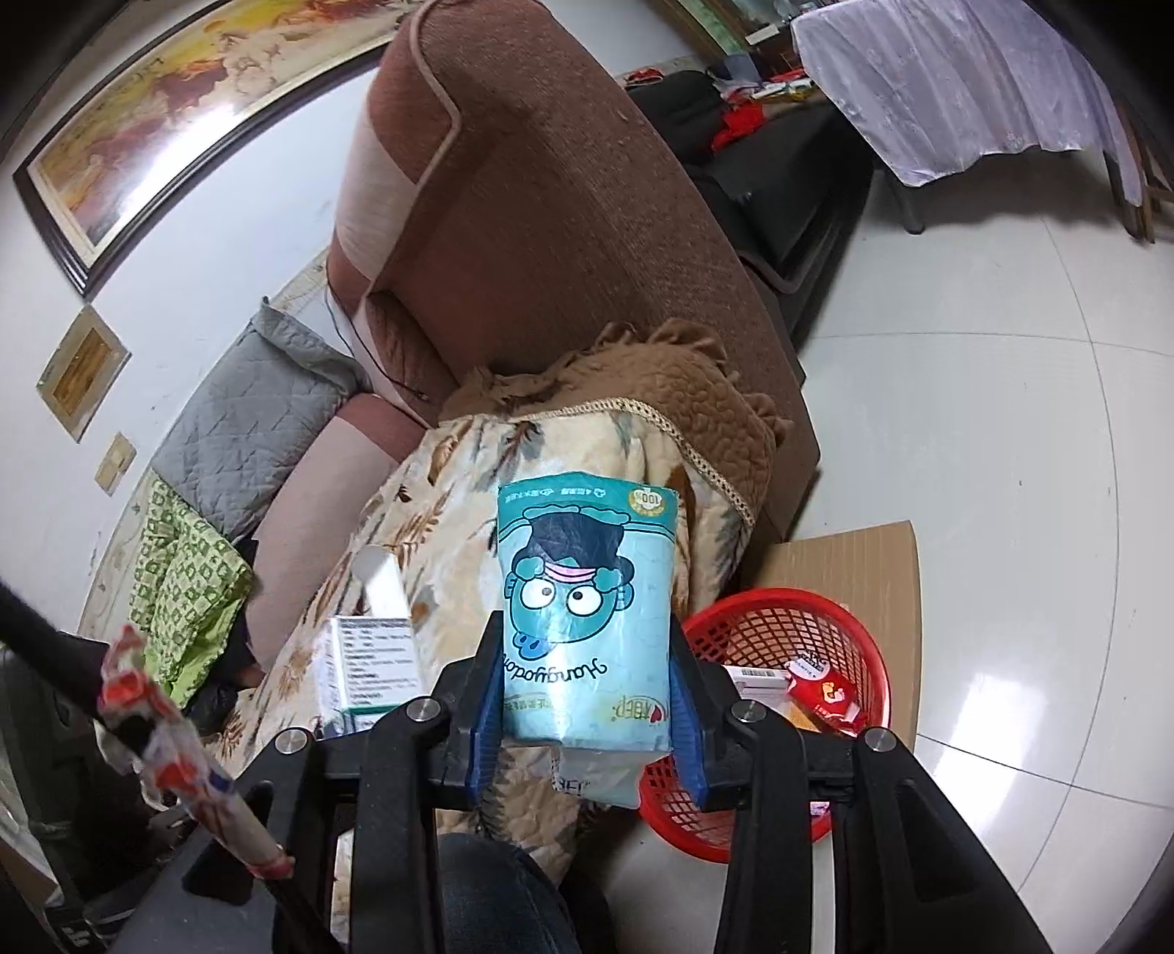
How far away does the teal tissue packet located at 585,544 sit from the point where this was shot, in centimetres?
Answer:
11.2 centimetres
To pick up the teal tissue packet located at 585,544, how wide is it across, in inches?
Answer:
1.6 inches
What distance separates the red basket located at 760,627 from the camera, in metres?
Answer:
0.357 metres
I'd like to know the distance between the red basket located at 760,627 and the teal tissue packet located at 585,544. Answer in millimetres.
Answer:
305 millimetres
